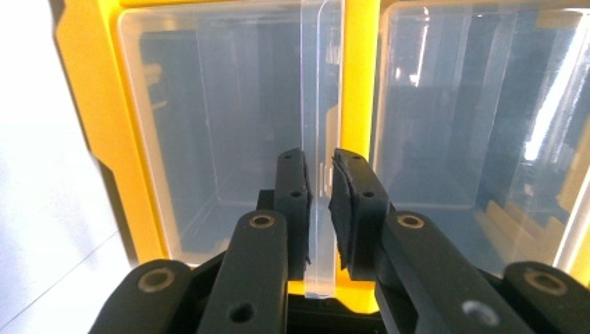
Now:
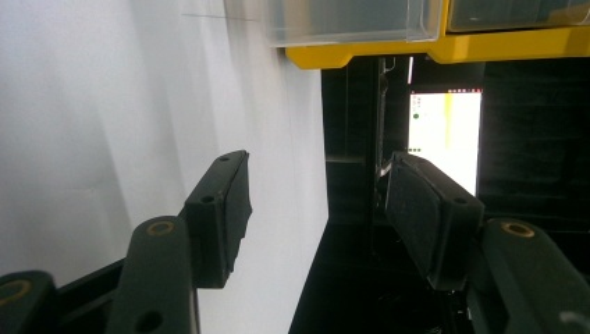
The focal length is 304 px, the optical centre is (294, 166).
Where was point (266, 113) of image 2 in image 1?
out of view
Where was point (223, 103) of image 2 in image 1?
out of view
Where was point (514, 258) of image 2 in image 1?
on the gripper
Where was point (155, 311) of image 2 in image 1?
on the gripper
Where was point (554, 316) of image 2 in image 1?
on the gripper
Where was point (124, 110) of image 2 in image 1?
out of view
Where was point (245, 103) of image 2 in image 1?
out of view
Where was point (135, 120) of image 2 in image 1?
out of view
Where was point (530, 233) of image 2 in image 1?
on the gripper
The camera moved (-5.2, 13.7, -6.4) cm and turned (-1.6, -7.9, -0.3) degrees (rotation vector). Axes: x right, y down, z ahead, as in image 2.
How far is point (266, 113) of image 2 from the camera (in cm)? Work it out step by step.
In image 1: out of view, so can't triangulate
Depth by eye ≈ 22.1 cm
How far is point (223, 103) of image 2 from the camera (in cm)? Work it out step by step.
In image 1: out of view, so can't triangulate
Depth by eye ≈ 16.4 cm
